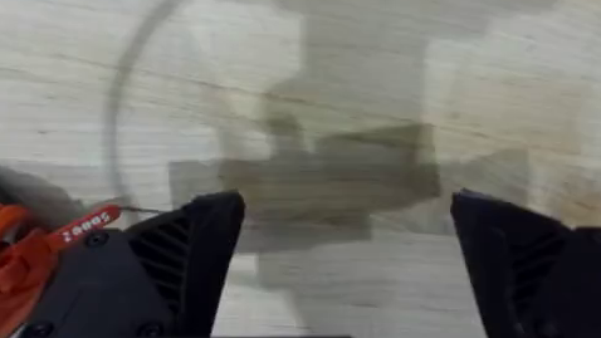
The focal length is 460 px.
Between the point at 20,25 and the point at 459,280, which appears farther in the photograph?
the point at 459,280

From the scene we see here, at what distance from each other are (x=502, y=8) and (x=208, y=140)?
6.13 inches

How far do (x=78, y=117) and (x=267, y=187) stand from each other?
9.3cm

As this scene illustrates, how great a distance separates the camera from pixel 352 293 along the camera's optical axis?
250mm

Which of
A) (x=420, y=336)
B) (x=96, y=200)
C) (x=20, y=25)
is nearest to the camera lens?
(x=20, y=25)

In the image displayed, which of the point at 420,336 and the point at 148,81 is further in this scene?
the point at 420,336

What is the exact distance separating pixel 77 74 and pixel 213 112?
6.2cm

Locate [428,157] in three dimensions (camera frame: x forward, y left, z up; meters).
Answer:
(0.231, -0.066, 0.006)

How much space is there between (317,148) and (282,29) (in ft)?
0.194

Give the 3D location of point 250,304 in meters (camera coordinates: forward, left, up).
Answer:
(0.251, 0.026, -0.073)

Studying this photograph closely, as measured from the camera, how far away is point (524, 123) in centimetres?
22.7

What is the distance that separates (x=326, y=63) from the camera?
0.720ft

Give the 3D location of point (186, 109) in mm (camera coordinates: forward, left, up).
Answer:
(224, 53, 28)

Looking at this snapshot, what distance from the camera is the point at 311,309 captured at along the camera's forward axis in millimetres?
252

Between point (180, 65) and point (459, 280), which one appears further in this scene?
point (459, 280)

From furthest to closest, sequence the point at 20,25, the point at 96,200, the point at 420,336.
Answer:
the point at 420,336 > the point at 96,200 > the point at 20,25

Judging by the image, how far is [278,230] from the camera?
240mm

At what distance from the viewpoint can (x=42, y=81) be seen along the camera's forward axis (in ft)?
0.724

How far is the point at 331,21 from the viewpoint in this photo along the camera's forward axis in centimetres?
21.5

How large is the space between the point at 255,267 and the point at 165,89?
0.327ft

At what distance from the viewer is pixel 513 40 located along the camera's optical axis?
21.7cm

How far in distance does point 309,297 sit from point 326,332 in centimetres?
2.4

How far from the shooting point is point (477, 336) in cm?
25.8
